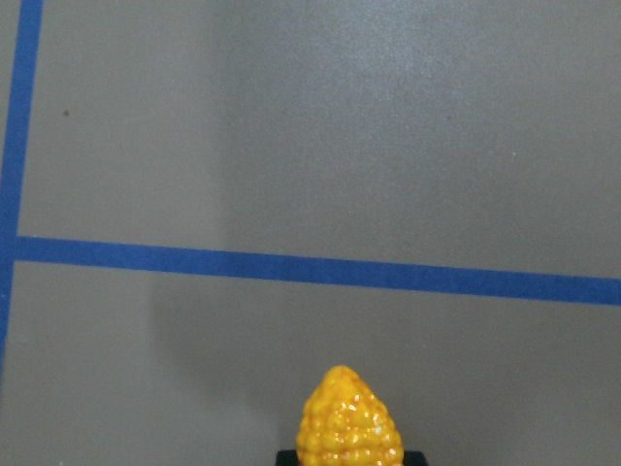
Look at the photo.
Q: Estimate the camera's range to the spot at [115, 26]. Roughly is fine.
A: 19 centimeters
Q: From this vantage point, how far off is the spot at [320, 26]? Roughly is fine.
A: 18 centimeters
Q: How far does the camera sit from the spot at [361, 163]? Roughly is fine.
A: 18 centimeters
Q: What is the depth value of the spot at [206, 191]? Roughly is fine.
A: 18 centimeters
